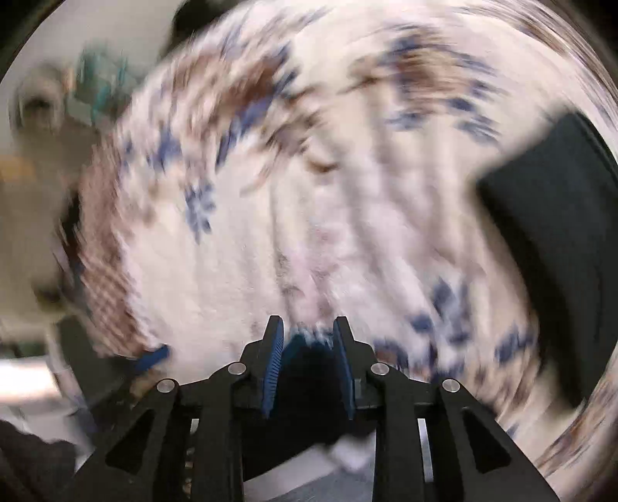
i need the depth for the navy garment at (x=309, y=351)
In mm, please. 213 mm
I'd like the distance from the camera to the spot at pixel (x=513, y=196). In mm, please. 155 mm
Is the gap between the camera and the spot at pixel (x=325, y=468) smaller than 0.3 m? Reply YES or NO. YES
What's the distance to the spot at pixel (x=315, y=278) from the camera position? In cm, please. 22.3 cm
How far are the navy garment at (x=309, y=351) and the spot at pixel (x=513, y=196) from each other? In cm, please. 23.9 cm
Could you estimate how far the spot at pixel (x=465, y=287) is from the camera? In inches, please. 7.4 in
